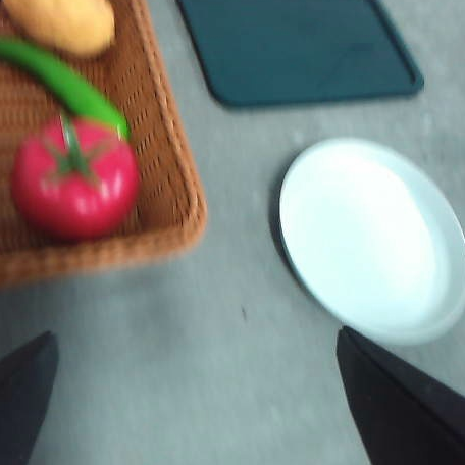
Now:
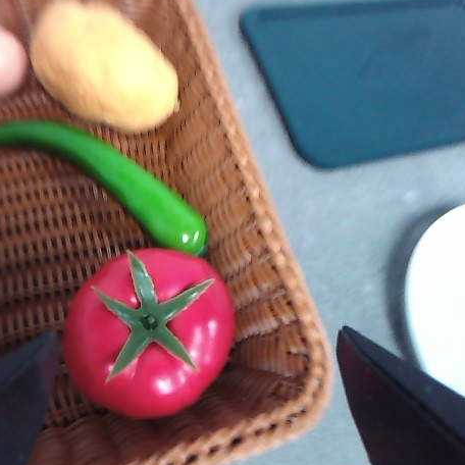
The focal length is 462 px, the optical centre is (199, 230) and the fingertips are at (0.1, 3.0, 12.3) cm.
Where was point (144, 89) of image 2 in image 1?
[86, 18]
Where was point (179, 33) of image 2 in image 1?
out of view
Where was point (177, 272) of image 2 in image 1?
[97, 135]
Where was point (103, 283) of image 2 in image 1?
[42, 137]
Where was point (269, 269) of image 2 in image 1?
[170, 155]
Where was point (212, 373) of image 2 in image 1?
[119, 209]
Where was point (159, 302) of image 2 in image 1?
[82, 149]
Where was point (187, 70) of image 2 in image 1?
[123, 13]
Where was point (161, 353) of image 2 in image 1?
[80, 180]
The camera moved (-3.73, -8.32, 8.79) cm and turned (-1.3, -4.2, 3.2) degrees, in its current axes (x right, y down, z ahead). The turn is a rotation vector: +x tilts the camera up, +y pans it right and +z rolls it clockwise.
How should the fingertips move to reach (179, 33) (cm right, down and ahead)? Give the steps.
Match in image 1: out of view, so can't triangulate
Depth by eye: about 30.0 cm
Right of the camera = (x - centre x) * depth / focal length = (179 - 199) * 30.0 / 462 = -1.3 cm
Down from the camera = (y - centre y) * depth / focal length = (33 - 230) * 30.0 / 462 = -12.8 cm
From the fingertips = (right, down, depth) - fingertips = (-1.3, -12.8, 30.0) - (0.1, 3.0, 12.3) = (-1.4, -15.8, 17.7) cm
Between the fingers? no
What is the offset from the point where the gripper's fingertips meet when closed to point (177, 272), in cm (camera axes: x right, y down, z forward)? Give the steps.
Match in image 1: (97, 135)
Lens distortion: small
Corrected for the turn = (97, 135) rotated by (1.3, 4.2, -3.2) degrees = (126, 130)
Disparity in y = 130 - 272 = -142 px
Pixels from centre = 130 - 230 = -100 px
Depth = (focal length * move down - pixels from centre * move ahead) / disparity = (462 * (-8.32) - (-100) * 8.79) / (-142) = (-3843.84 - (-879)) / (-142) = -2964.84 / (-142) = 20.9 cm
Right of the camera = (x - centre x) * depth / focal length = (177 - 199) * 20.9 / 462 = -1.0 cm
Down from the camera = (y - centre y) * depth / focal length = (272 - 230) * 20.9 / 462 = 1.9 cm
From the fingertips = (right, down, depth) - fingertips = (-1.0, 1.9, 20.9) - (0.1, 3.0, 12.3) = (-1.1, -1.1, 8.6) cm
Between the fingers? no
